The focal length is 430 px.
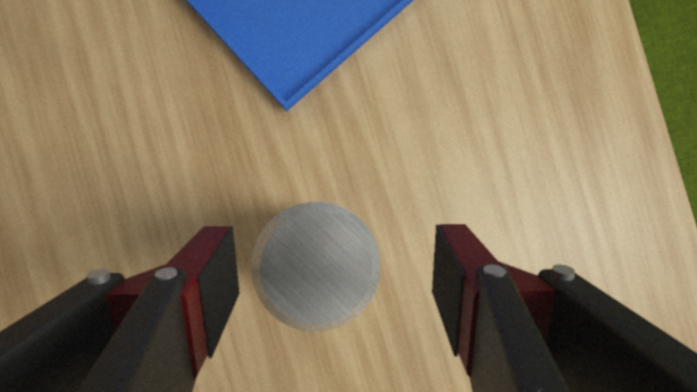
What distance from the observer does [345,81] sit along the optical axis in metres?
0.31

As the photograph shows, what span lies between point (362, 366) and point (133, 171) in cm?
21.0

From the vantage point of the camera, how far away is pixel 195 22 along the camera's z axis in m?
0.30

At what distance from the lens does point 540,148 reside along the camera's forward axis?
32.5 centimetres

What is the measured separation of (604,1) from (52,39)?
405 millimetres

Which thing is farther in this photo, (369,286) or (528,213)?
(528,213)

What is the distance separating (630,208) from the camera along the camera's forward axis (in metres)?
0.33

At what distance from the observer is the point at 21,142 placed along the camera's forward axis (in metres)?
0.29

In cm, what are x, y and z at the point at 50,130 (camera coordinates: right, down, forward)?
(-20.3, -4.5, 29.2)

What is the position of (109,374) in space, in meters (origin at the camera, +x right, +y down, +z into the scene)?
(-0.037, 0.027, 0.066)

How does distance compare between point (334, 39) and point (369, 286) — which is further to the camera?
point (334, 39)

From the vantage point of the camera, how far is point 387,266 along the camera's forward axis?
31.0 centimetres

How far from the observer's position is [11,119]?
290 mm

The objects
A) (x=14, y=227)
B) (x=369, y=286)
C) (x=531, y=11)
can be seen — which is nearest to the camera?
(x=369, y=286)

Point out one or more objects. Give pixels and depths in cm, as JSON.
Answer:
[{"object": "can", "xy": [316, 266], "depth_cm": 17.3}]

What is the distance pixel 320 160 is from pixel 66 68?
0.608 ft

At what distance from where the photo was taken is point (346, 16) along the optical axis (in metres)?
0.31

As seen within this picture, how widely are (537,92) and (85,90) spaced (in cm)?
32.5
